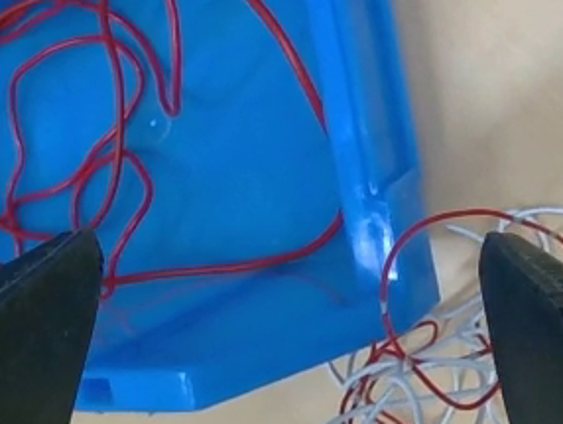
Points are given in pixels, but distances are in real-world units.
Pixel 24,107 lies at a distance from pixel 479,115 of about 0.198 metres.
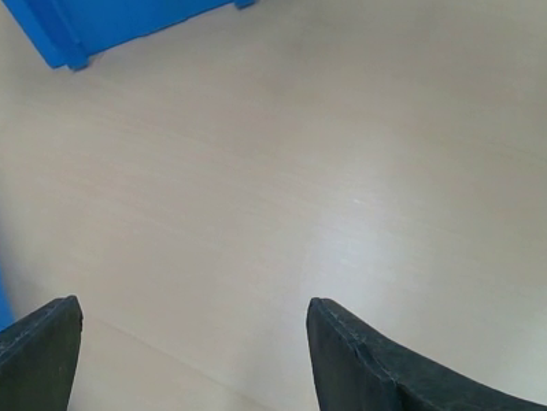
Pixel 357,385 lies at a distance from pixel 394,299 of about 0.220 metres.
